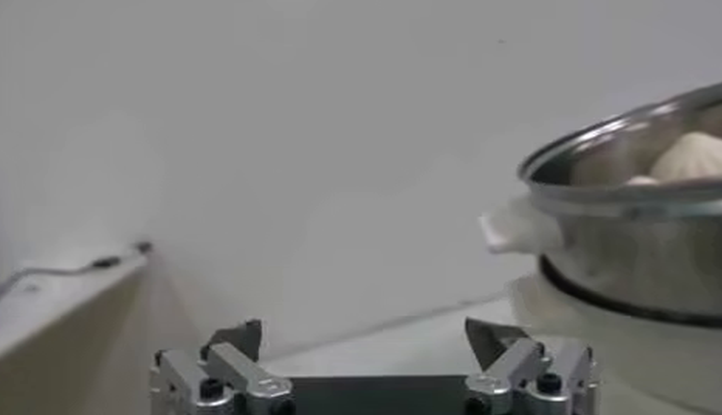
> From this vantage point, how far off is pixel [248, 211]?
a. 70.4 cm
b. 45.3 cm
a
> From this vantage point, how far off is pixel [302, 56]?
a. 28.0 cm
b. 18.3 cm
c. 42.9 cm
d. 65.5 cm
d
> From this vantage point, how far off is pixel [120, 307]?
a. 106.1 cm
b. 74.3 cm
b
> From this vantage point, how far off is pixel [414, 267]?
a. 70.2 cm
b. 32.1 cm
a
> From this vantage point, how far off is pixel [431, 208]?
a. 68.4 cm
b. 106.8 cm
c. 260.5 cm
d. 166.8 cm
a
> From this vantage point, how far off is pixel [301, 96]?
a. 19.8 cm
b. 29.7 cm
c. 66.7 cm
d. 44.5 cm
c
